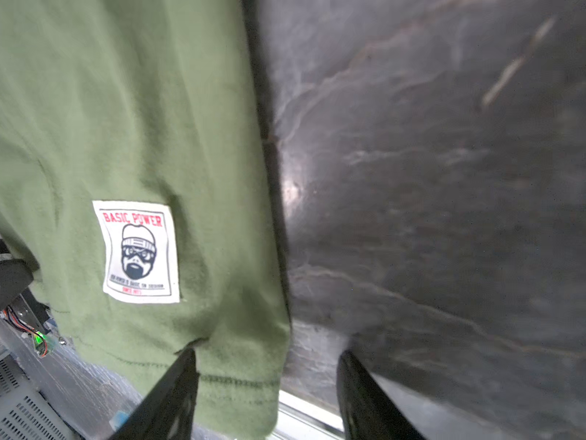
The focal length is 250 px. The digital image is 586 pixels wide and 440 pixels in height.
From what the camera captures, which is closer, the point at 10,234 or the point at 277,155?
the point at 277,155

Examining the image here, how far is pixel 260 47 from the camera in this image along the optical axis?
0.063 m

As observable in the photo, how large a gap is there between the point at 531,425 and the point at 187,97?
0.139 m

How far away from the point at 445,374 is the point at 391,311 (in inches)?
1.06

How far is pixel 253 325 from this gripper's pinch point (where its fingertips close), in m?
0.013

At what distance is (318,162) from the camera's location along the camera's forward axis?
0.234 feet

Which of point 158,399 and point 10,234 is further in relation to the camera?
point 10,234

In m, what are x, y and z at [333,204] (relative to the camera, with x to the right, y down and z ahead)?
(0.011, -0.004, 0.075)

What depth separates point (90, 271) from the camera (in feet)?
0.403

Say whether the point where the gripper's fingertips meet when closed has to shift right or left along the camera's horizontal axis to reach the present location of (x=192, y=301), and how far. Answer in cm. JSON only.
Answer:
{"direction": "left", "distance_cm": 3.5}

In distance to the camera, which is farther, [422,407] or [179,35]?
[422,407]

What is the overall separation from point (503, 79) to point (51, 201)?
18.3 centimetres

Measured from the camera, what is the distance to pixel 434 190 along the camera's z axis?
64 mm

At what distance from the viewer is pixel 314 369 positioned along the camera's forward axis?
11.1 cm

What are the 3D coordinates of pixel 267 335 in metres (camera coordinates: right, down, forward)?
(-0.011, 0.044, 0.100)

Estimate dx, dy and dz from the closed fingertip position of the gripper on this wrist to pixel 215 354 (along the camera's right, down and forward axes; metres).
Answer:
(-0.024, 0.005, 0.012)

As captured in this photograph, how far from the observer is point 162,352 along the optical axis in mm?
125

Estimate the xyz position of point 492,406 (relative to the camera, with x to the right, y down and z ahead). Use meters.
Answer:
(0.062, 0.055, 0.084)

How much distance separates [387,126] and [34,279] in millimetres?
259

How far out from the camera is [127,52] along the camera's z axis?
6.6 cm

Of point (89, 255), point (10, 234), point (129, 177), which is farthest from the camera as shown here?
point (10, 234)

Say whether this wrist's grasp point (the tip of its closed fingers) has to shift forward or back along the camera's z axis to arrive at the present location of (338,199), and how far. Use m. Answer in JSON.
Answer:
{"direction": "back", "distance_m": 0.020}

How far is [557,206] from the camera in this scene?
0.057 metres

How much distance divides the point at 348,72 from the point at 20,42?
11.7 cm

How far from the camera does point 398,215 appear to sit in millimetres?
70

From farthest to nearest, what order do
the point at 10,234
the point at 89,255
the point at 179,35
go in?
the point at 10,234, the point at 89,255, the point at 179,35

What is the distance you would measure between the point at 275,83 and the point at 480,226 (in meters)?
0.061
